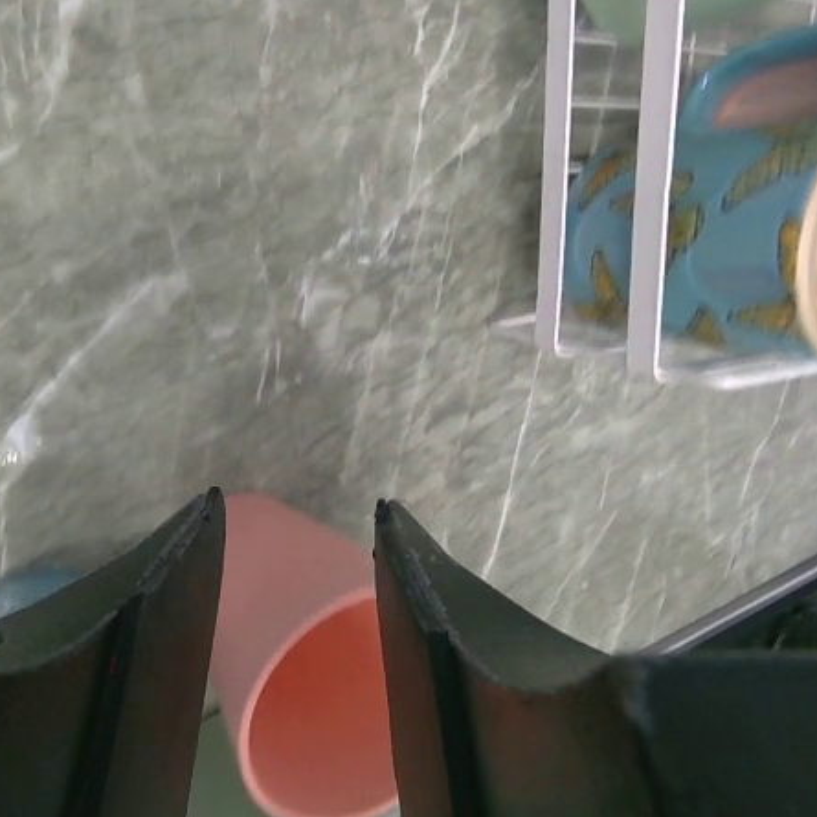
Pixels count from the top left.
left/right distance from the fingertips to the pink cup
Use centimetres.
0.1 centimetres right.
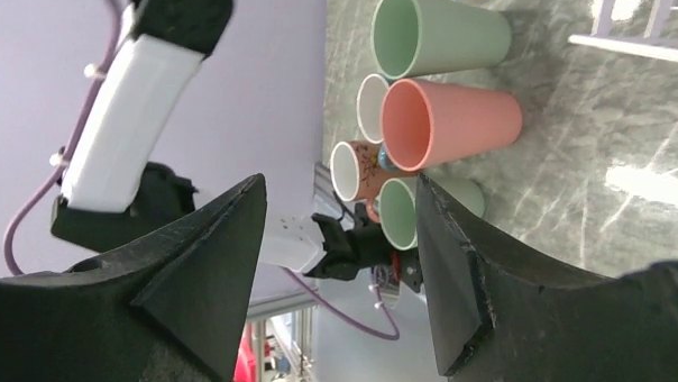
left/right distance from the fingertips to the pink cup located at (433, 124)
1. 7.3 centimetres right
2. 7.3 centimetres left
1
